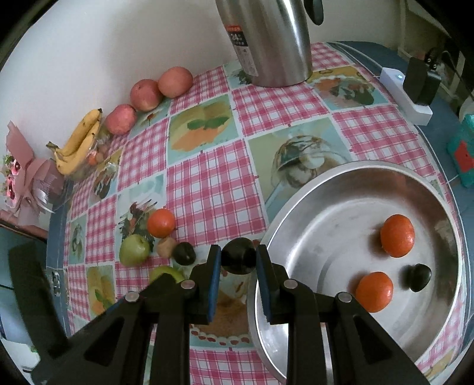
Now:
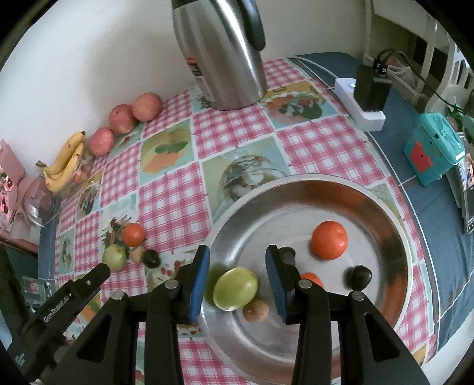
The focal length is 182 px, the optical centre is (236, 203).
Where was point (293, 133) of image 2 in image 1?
[349, 116]
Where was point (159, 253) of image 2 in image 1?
[195, 246]
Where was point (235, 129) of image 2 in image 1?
[285, 106]
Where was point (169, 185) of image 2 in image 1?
[206, 165]
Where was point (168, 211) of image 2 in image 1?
[206, 196]
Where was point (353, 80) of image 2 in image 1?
[399, 71]
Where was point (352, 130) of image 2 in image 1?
[404, 122]
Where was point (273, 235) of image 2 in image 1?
[339, 227]
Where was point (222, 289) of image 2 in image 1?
hidden
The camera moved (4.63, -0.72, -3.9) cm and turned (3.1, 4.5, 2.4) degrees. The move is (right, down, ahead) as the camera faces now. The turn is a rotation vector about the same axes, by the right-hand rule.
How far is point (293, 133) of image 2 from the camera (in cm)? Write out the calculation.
Match in image 1: (349, 116)
Lens distortion: too large to triangulate
Depth ≈ 24.4 cm
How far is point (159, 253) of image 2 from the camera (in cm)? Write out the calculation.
Match in image 1: (195, 246)
Lens distortion: too large to triangulate
Depth ≈ 23.3 cm
